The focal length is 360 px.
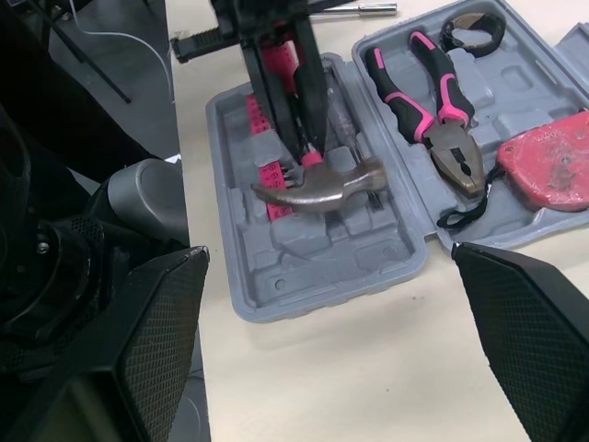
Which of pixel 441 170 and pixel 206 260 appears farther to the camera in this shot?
pixel 441 170

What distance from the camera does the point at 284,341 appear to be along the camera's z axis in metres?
0.217

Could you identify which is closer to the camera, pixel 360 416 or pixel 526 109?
pixel 360 416

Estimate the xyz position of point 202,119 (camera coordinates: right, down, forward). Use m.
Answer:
(-0.085, -0.092, 0.327)

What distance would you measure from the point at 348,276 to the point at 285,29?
0.459ft

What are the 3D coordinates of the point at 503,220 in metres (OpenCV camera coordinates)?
(0.120, -0.001, 0.209)

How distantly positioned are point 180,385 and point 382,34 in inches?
11.70

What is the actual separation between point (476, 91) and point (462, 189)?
7.9 cm

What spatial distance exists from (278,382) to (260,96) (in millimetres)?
161

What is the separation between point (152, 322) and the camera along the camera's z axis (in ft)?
0.213

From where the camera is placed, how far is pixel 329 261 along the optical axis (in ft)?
0.734

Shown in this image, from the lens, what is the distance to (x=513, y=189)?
0.214 metres

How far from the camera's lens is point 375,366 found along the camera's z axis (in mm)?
198

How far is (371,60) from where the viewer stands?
0.284 m

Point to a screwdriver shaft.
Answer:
[354,8]

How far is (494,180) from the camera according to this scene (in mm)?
221

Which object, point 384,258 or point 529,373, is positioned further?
point 384,258

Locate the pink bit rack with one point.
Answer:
(256, 115)

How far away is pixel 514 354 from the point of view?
0.073 m
